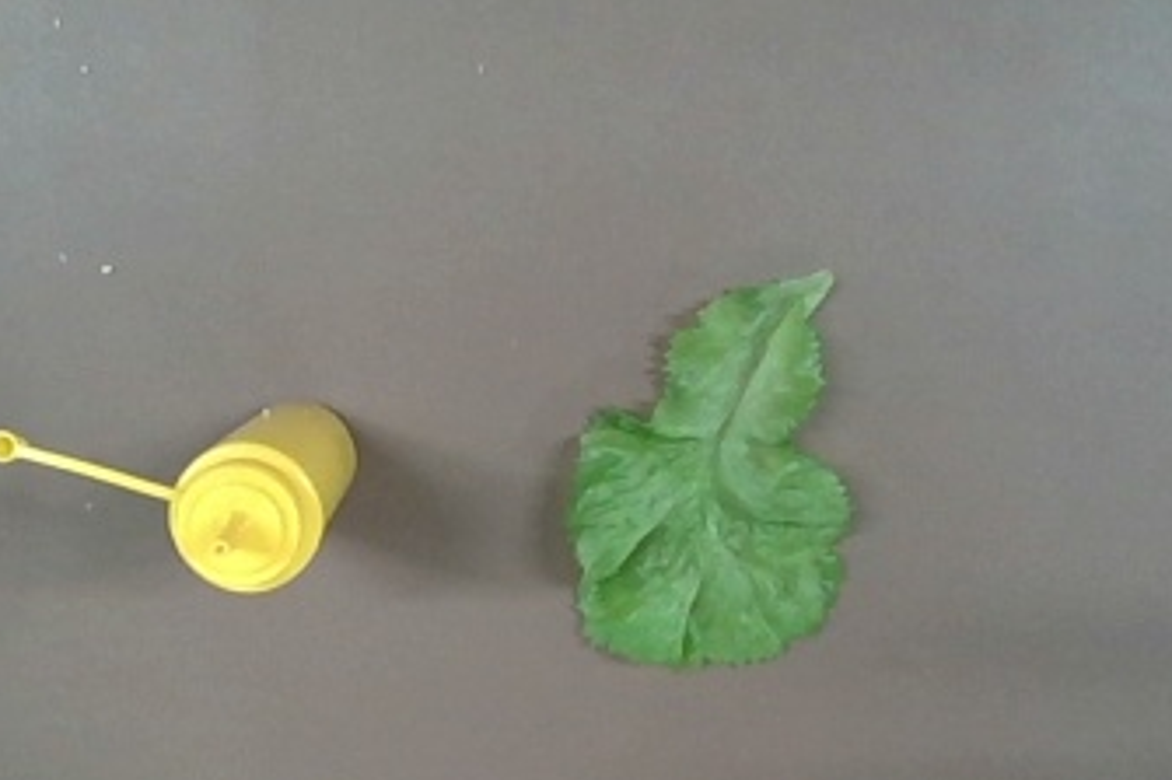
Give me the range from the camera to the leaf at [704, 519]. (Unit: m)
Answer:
0.547 m.
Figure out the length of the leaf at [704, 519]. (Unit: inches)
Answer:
Best guess, 5.6 in.
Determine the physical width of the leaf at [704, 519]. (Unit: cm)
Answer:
Maybe 9.8 cm.
